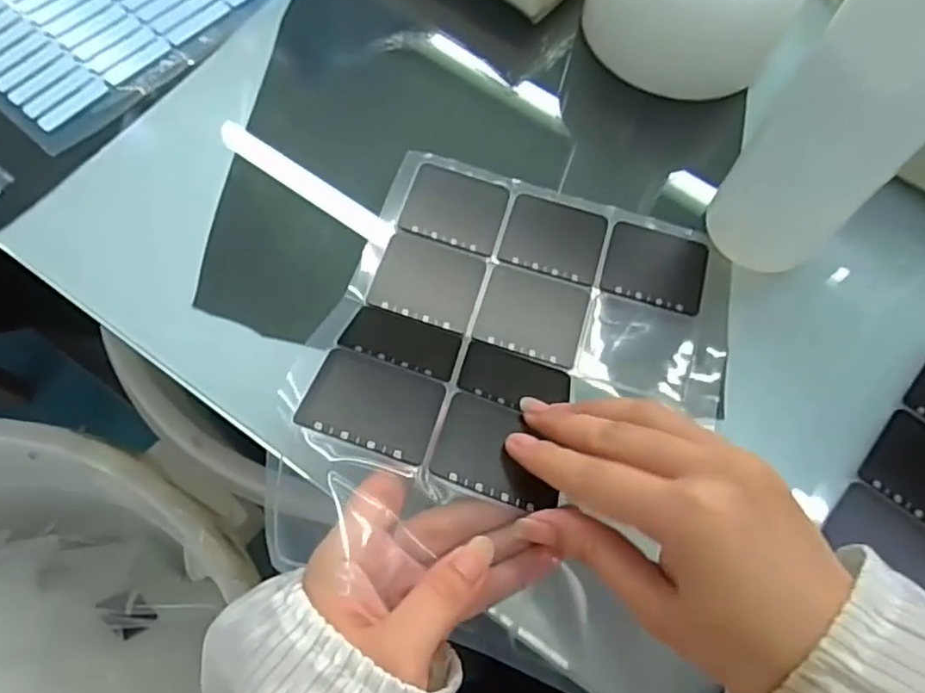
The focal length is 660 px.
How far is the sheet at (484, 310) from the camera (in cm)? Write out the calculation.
Opposite edges: (349, 294), (720, 404)
True size ~ 19.9 cm
Size in the image = sqrt((720 - 349)**2 + (404 - 294)**2) = 387 px
Depth = focal length * true size / size in the image = 660 * 19.9 / 387 = 33.9 cm
